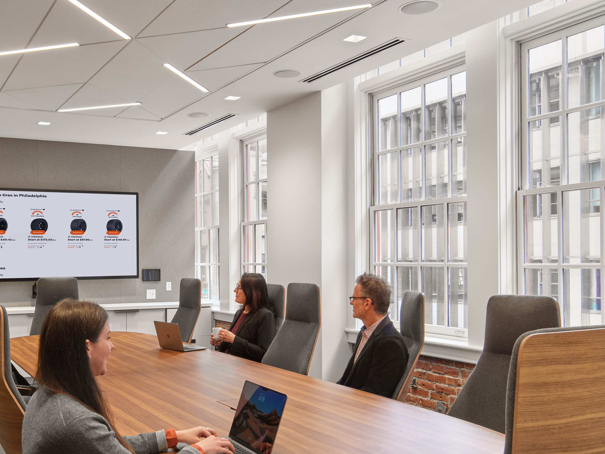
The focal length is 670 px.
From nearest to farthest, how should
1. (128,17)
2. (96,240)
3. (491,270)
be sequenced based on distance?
(128,17) → (491,270) → (96,240)

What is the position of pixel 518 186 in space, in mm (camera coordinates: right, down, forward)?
(1568, -265, 5197)

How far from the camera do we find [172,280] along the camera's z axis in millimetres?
9444

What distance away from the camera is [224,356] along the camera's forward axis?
4548 millimetres

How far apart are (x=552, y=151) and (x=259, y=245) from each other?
4484 mm

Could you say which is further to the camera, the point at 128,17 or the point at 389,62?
the point at 389,62

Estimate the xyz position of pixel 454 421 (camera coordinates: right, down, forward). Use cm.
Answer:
(60, 79, 268)

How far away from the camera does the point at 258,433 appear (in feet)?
6.99

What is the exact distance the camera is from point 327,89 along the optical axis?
22.0 feet

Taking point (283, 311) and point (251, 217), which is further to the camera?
point (251, 217)

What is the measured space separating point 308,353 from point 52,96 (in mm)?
3872

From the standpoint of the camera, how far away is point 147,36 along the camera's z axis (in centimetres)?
482

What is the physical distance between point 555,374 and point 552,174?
3932 millimetres

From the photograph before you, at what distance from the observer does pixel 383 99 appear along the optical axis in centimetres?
671

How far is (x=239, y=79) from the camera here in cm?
611

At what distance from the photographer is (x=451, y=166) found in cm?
585

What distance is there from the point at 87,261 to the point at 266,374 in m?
5.63

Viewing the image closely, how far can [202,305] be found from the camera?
8.11 meters

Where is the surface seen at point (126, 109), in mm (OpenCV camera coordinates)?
(-1888, -1215, 7009)

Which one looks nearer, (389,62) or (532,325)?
(532,325)

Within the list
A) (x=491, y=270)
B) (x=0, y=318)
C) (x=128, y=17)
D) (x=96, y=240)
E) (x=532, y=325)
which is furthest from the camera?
(x=96, y=240)

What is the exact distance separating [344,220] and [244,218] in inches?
100

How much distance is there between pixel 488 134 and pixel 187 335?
10.4ft
